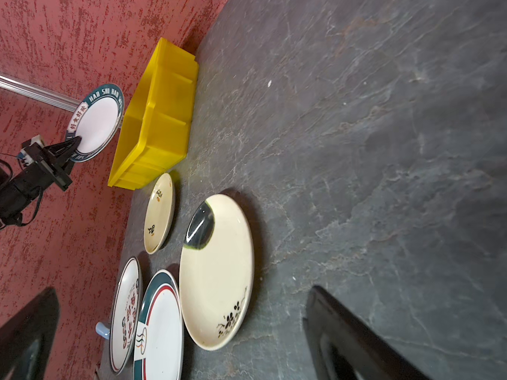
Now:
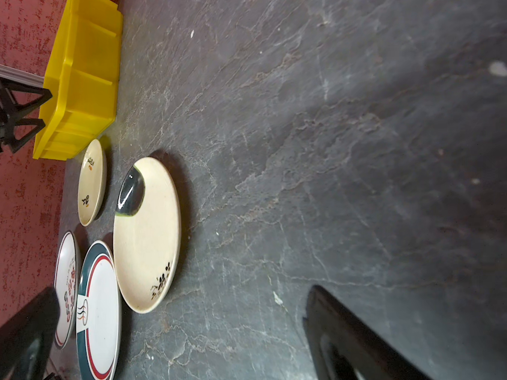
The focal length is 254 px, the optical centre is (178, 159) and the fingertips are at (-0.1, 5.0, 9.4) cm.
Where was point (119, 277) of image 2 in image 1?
[184, 309]
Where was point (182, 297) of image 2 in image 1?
[252, 340]
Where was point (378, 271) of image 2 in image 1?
[499, 344]
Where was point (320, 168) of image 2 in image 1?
[417, 222]
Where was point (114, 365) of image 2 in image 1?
out of view
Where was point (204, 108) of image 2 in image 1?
[281, 152]
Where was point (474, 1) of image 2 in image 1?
out of view
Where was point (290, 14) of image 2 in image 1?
[378, 69]
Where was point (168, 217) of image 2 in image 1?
[239, 255]
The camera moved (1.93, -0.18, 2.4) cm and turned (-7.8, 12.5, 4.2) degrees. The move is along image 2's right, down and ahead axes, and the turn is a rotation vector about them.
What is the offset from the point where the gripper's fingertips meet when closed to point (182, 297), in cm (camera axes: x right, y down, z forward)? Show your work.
Same point in image 1: (252, 340)
Lens distortion: small
With the camera's turn undone = (252, 340) rotated by (7.8, -12.5, -4.2) degrees = (201, 283)
Parallax in x = 201 − 182 = 19 px
Pixels from centre = 201 − 178 = 23 px
Depth = (focal length × move right − pixels from centre × move ahead) / parallax = (254 × 1.93 − 23 × 2.4) / 19 = (490.22 − 55.2) / 19 = 435.02 / 19 = 22.9 cm
Right of the camera ≈ 0.4 cm
Down from the camera ≈ 11.7 cm
Offset = (right, down, depth) − fingertips = (0.4, 11.7, 22.9) − (-0.1, 5.0, 9.4) = (0.5, 6.7, 13.5) cm
If I closed now, would that point be between the fingertips? no
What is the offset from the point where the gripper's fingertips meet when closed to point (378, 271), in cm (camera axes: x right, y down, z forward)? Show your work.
Same point in image 1: (499, 344)
Lens distortion: small, but non-square pixels can throw off triangulation
Depth by eye ≈ 11.6 cm
Right of the camera ≈ 9.2 cm
Down from the camera ≈ 4.8 cm
Offset = (right, down, depth) − fingertips = (9.2, 4.8, 11.6) − (-0.1, 5.0, 9.4) = (9.3, -0.2, 2.2) cm
If I closed now, would that point be between the fingertips? no
